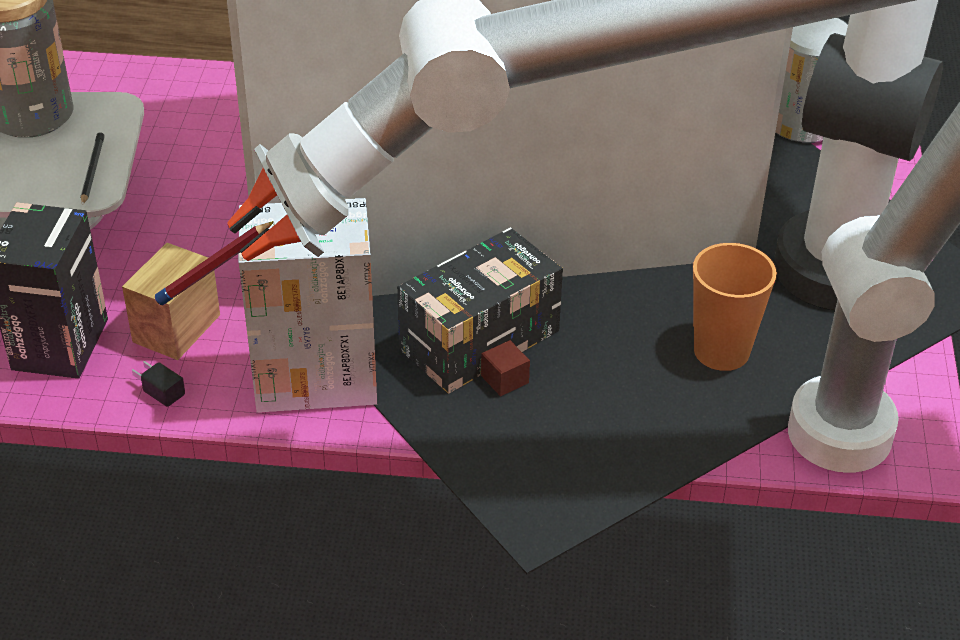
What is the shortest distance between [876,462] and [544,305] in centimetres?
30.3

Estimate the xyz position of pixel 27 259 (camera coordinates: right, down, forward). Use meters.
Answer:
(-0.361, -0.048, 1.287)

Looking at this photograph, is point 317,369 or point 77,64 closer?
point 317,369

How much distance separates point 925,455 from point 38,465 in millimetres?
1578

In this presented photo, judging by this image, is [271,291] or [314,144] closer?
[314,144]

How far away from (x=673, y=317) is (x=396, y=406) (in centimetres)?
26.5

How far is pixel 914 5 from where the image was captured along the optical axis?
49.55 inches

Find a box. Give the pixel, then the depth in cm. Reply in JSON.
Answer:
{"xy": [311, 317], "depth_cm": 126.8}

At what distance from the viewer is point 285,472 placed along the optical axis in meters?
2.486

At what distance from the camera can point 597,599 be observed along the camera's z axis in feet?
7.598

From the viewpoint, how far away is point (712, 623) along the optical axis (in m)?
2.287

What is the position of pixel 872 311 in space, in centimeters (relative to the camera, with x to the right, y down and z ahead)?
(28.6, -0.6, 117.7)

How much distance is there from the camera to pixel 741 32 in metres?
1.033

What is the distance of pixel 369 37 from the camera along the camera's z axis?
1.258 metres

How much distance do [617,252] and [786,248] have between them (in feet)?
0.494

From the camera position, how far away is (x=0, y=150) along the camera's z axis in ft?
4.866

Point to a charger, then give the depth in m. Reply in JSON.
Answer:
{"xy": [161, 383], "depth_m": 1.332}

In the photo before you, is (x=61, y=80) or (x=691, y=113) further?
(x=61, y=80)

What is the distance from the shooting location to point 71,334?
133.3 centimetres
